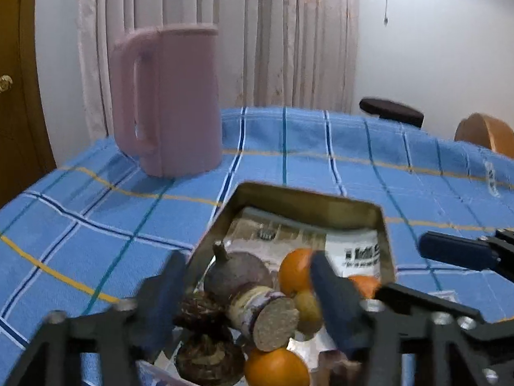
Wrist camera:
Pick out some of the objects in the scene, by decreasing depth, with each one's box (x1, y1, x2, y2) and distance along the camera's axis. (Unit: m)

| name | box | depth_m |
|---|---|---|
| pink plastic pitcher | [110, 24, 223, 177] | 0.293 |
| orange fruit | [278, 248, 313, 296] | 0.179 |
| cut taro root | [203, 241, 273, 307] | 0.156 |
| yellow-green fruit | [294, 290, 323, 333] | 0.155 |
| cut taro root | [174, 291, 227, 335] | 0.134 |
| cut taro root | [227, 286, 299, 351] | 0.120 |

